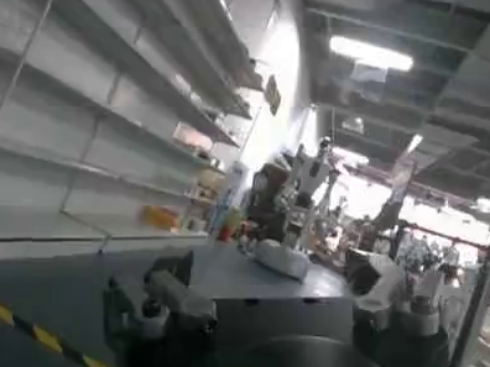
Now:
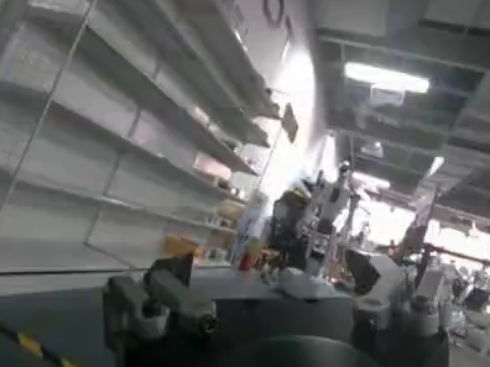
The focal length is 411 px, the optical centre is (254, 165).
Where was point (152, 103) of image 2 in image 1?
[132, 68]
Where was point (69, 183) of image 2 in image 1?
[44, 149]
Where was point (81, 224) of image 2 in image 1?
[55, 191]
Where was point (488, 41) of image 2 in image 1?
[472, 21]
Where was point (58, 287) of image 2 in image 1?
[32, 254]
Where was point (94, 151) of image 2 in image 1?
[70, 116]
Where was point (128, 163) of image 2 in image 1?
[106, 130]
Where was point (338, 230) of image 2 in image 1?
[316, 204]
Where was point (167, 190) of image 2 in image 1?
[146, 159]
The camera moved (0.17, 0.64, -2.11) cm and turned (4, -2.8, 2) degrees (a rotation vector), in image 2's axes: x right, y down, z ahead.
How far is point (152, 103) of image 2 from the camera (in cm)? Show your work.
Same point in image 1: (132, 68)
Lens distortion: small
Without the rotation = (132, 68) rotated by (-4, 2.8, -2) degrees = (152, 103)
Disparity in x = 152 - 152 = 0 px, too small to triangulate
Depth ≈ 264.6 cm
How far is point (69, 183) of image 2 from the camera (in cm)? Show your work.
Same point in image 1: (44, 149)
Lens distortion: small
Without the rotation = (44, 149) rotated by (-4, 2.8, -2) degrees = (69, 185)
Disparity in y = 185 - 183 = 2 px, too small to triangulate
Depth ≈ 224.3 cm
